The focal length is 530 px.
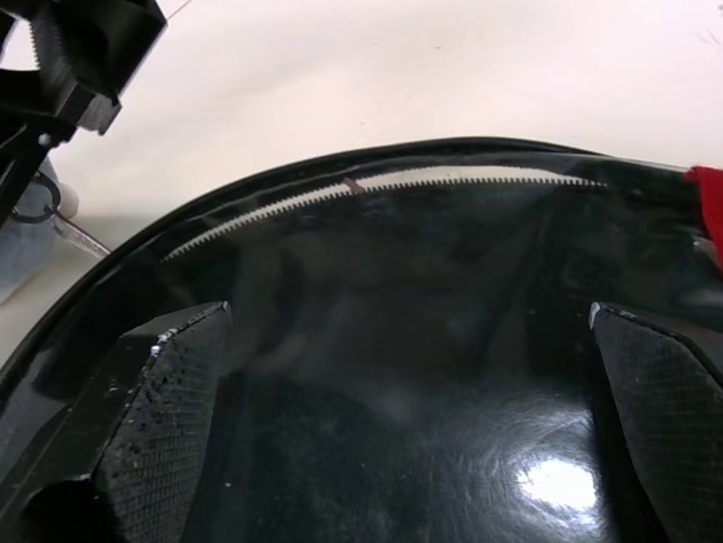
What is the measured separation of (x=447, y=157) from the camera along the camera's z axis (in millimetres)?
136

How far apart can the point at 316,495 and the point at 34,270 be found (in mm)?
103

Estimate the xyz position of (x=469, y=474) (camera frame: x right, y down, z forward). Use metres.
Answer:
(0.019, 0.035, 0.090)

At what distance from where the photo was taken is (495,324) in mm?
111

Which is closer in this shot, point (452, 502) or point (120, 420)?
point (120, 420)

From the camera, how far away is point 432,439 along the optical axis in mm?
94

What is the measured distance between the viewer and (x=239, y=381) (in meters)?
0.106

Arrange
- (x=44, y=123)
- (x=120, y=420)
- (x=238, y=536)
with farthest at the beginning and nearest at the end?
(x=44, y=123) → (x=238, y=536) → (x=120, y=420)

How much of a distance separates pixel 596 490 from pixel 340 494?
42 millimetres

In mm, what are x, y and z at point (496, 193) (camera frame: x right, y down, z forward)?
(33, -19, 130)

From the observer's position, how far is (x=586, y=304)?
0.108 m

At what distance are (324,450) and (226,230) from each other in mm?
67

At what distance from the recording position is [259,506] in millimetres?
90

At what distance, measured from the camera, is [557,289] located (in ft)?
0.368

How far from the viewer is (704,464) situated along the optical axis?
0.066 meters

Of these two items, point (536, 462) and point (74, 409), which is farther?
point (536, 462)

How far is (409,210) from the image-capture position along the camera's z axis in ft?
0.436

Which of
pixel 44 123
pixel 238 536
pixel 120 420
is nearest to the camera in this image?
pixel 120 420

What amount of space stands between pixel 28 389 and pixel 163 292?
3.5cm

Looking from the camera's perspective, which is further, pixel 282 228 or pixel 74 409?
pixel 282 228

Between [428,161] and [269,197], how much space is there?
43 mm

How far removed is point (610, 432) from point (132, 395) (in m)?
0.075

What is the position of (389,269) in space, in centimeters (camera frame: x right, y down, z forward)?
(0.7, 0.0, 12.6)
